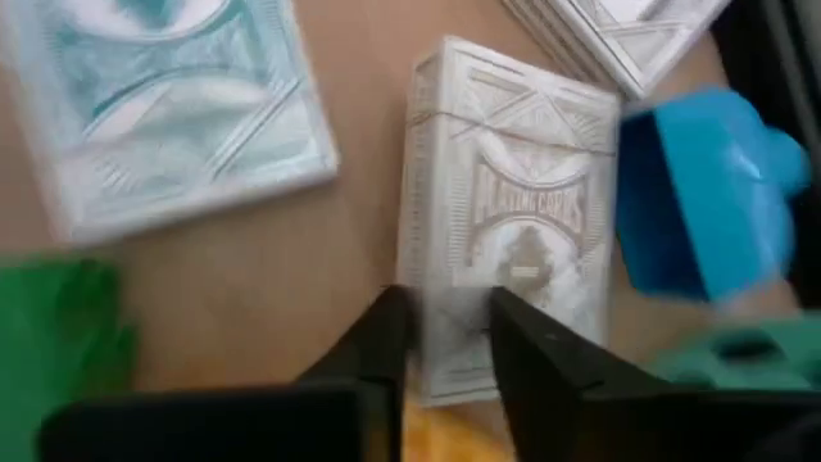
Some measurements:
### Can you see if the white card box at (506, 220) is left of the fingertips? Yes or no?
no

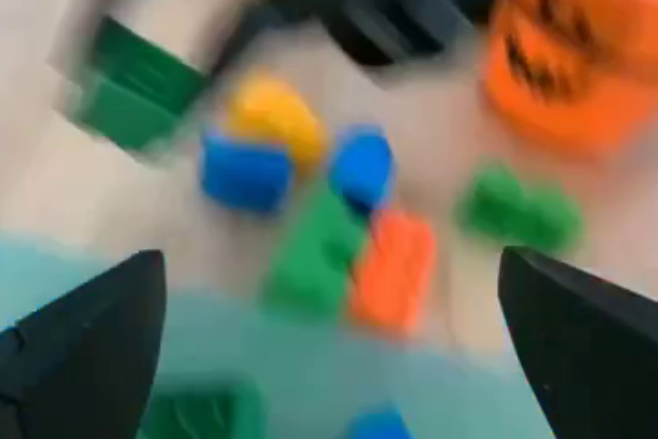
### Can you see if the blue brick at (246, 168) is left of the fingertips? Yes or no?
yes

